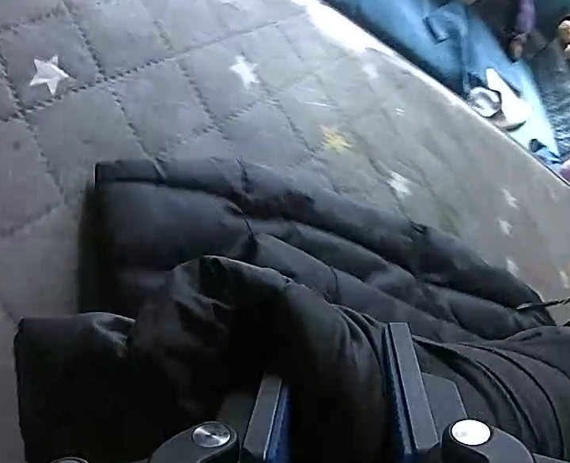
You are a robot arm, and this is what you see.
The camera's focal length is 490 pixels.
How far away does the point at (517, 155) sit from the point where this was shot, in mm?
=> 729mm
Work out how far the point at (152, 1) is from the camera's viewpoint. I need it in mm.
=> 362mm
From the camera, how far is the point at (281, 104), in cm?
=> 42.5cm
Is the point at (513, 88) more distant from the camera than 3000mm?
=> no
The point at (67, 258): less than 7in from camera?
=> no
